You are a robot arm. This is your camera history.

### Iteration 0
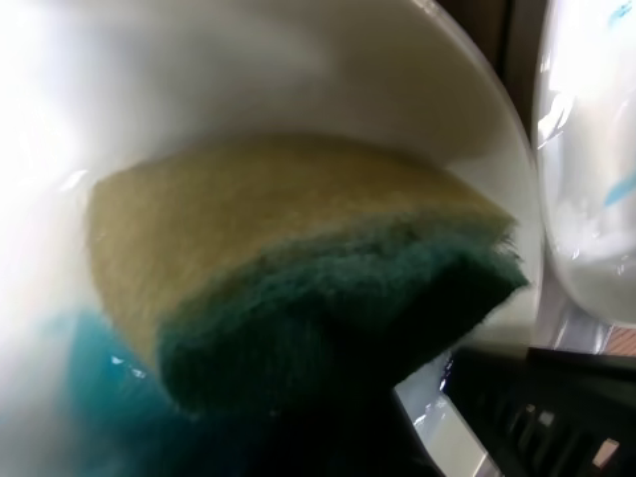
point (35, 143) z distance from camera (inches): 2.7
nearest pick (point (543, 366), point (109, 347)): point (109, 347)

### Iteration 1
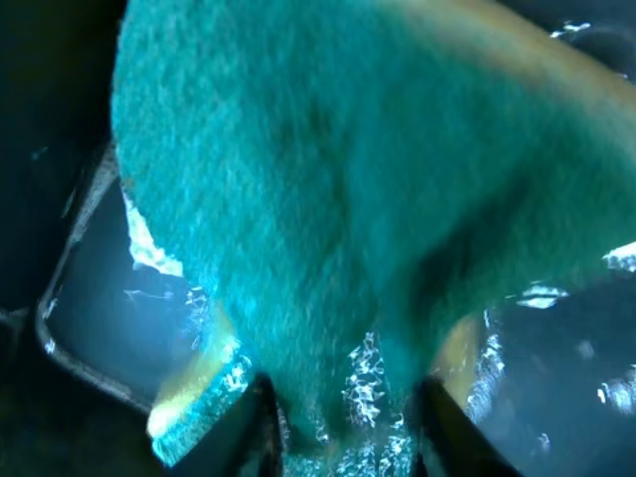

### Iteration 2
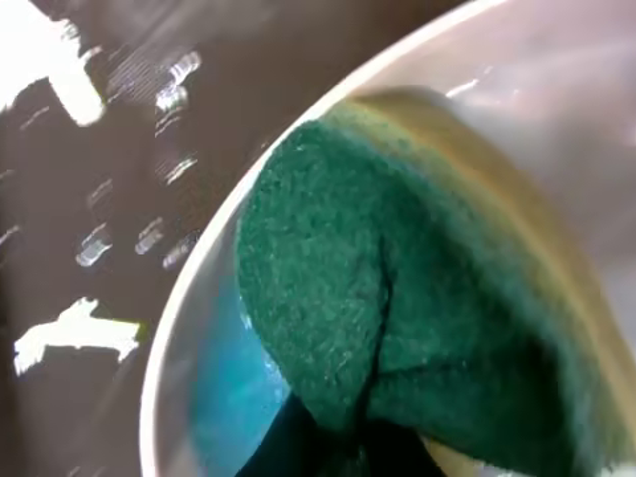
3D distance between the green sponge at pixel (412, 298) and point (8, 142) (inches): 3.2
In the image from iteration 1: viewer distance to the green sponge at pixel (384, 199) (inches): 3.0
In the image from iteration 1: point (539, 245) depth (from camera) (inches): 3.1
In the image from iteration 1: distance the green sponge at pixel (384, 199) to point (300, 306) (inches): 1.0
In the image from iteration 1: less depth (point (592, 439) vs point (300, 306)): point (300, 306)
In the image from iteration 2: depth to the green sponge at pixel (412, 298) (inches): 2.9
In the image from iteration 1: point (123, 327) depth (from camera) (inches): 4.8
